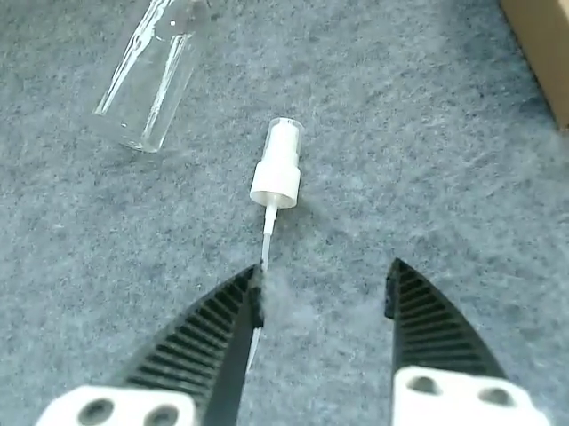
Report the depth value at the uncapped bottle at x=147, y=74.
249 mm
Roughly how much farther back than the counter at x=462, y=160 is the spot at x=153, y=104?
58 mm
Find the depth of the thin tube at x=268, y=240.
184 mm
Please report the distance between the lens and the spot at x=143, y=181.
230 mm
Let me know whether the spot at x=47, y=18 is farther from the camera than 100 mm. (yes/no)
Yes
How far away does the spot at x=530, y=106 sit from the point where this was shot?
181 mm
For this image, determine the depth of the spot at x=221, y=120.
226 mm
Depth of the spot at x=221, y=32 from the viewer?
241 mm
